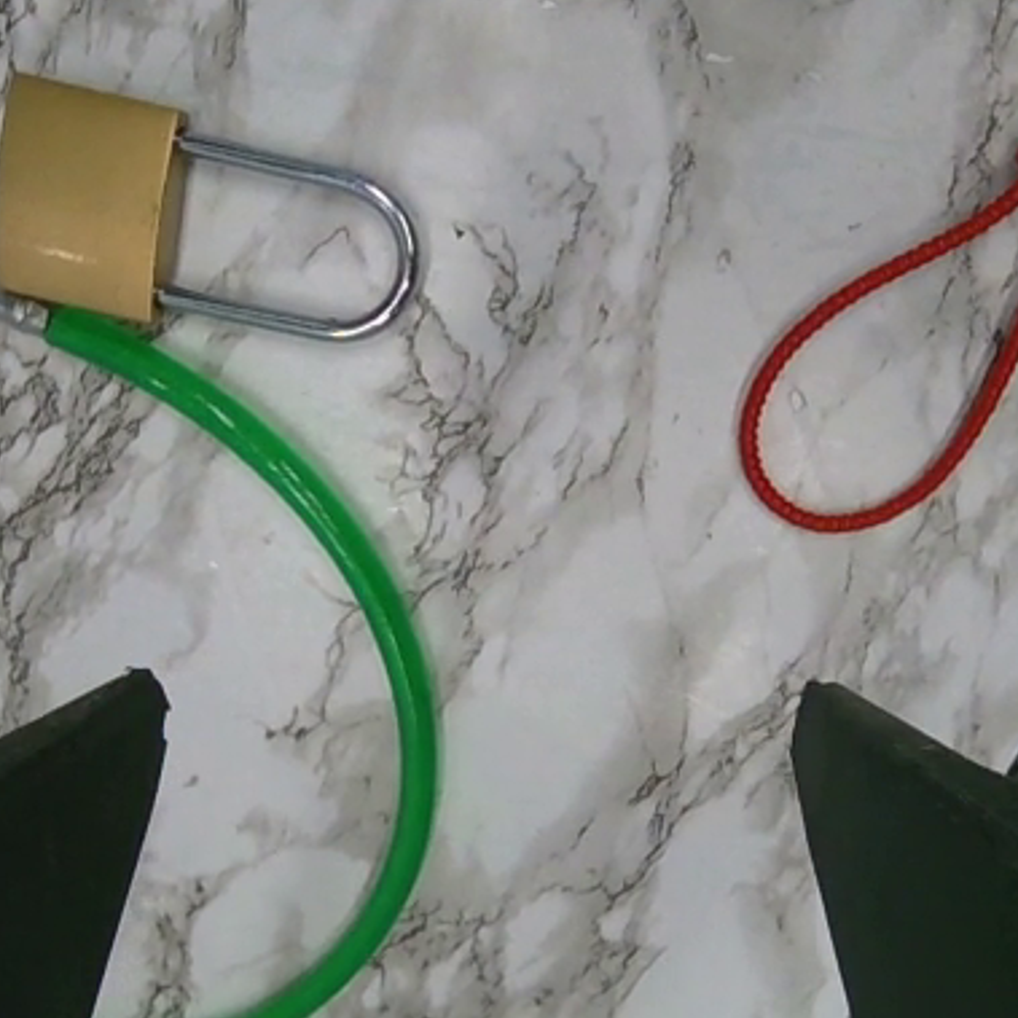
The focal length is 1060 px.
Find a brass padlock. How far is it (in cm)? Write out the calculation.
Position in the image: (89, 162)
Edge pixels: (183, 311), (223, 144)
Size in the image = √((223 − 183)² + (311 − 144)²) = 172 px
Physical size ≈ 4.6 cm
Depth = focal length × physical size ÷ size in the image = 1060 × 4.6 ÷ 172 = 28.3 cm
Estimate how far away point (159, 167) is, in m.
0.276
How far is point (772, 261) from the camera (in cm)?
28.8
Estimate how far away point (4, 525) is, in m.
0.325
